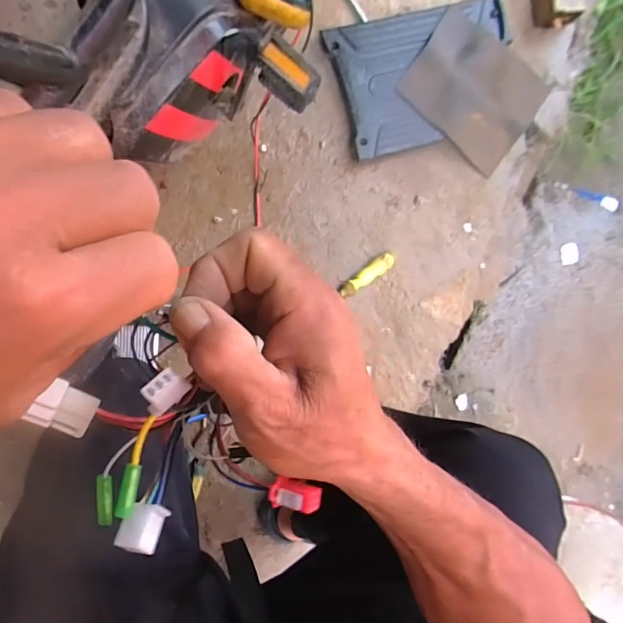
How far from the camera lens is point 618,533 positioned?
2.252 feet

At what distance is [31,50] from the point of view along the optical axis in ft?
0.846

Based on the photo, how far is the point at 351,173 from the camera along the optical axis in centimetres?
86.7

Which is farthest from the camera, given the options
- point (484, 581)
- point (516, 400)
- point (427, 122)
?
point (516, 400)

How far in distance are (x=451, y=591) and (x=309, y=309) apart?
0.658ft

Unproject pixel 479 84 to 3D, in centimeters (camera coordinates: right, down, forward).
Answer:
(29.3, -39.3, 92.3)

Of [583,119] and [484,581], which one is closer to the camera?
[484,581]

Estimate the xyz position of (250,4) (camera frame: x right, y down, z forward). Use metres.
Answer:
(-0.064, -0.288, 0.487)

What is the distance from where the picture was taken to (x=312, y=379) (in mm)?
183

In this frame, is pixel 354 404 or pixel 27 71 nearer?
pixel 354 404

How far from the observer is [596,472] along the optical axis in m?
1.173

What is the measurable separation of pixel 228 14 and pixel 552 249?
998 mm

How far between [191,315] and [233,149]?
0.686m

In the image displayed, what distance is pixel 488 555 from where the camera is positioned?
0.242 meters

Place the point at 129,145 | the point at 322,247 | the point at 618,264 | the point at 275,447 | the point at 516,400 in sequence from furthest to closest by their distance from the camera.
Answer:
the point at 618,264, the point at 516,400, the point at 322,247, the point at 129,145, the point at 275,447

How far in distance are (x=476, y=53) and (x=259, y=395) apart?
937 mm

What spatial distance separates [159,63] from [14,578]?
1.705ft

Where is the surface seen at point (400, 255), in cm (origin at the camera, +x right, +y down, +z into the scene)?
(15.6, -9.1, 87.6)

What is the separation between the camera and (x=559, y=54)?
103.8 cm

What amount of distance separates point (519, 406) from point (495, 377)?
102 millimetres

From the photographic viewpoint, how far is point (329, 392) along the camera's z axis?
183 millimetres

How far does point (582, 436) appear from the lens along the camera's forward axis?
1.183m

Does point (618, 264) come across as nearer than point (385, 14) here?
No
